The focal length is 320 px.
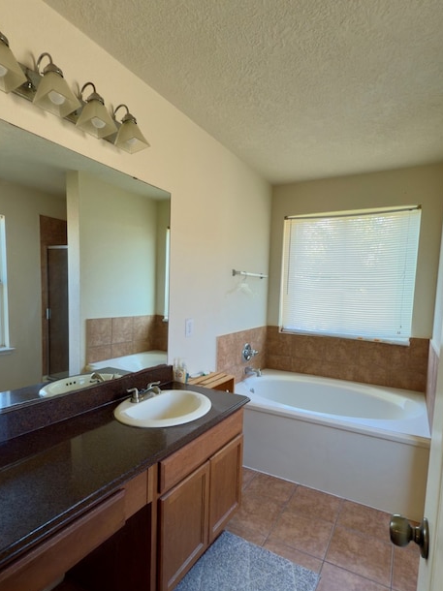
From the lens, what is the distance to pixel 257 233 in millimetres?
3244

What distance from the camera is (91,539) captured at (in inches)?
36.1

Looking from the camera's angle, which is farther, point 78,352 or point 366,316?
point 366,316

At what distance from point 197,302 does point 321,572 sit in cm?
174

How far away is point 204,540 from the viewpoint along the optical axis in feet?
4.95

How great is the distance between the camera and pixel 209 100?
1.99 m

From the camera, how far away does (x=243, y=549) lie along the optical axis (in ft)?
5.53

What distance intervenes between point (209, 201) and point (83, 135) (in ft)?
3.53

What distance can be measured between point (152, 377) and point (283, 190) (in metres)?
2.48

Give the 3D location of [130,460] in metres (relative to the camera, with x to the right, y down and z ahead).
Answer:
(-0.33, 0.60, 1.10)

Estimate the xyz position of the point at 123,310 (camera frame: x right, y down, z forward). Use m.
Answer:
(-0.56, 0.10, 1.82)

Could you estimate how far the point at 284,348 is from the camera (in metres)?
3.46

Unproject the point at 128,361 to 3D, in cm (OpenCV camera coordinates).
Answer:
(-53, 39, 180)

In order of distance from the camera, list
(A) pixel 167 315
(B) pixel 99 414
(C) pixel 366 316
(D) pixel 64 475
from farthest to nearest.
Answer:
(C) pixel 366 316
(A) pixel 167 315
(B) pixel 99 414
(D) pixel 64 475

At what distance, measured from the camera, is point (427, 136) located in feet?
7.66

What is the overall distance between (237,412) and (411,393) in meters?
1.92

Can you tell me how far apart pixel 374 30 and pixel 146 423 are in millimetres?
1947

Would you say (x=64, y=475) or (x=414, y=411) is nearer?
(x=64, y=475)

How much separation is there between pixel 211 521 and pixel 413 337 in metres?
2.34

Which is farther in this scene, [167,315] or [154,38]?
[167,315]

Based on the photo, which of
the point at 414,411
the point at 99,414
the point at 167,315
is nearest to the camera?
the point at 99,414

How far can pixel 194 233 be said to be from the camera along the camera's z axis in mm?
2283

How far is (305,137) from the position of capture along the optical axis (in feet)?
7.92
